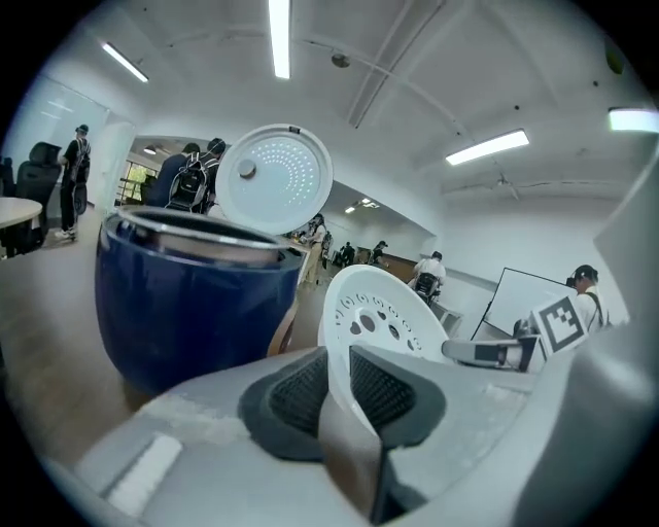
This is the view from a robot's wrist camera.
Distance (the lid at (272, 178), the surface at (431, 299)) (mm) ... 2636
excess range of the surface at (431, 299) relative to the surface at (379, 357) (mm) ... 2131
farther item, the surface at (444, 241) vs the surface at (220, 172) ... surface at (444, 241)
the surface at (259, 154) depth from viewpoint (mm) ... 284
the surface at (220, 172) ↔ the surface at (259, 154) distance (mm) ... 96
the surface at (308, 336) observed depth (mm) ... 427
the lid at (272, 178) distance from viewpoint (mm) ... 299
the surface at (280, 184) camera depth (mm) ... 303
